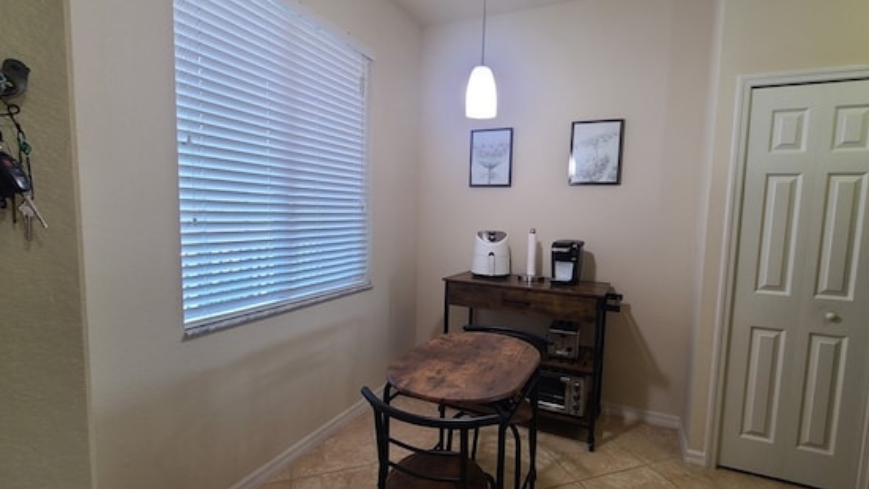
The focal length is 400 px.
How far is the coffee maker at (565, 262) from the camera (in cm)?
264.6
